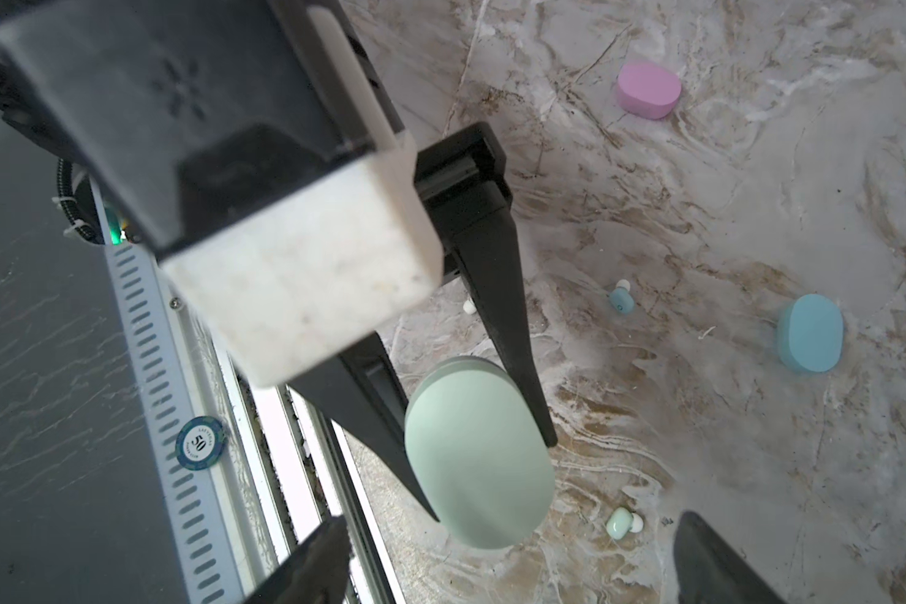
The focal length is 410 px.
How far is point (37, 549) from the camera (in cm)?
32.7
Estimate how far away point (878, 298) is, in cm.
35.3
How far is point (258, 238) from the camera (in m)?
0.052
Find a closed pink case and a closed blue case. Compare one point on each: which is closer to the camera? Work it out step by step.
Closed pink case: at (648, 89), depth ≈ 38.2 cm
Closed blue case: at (809, 333), depth ≈ 32.3 cm
Depths: 32.3 < 38.2
Answer: closed blue case
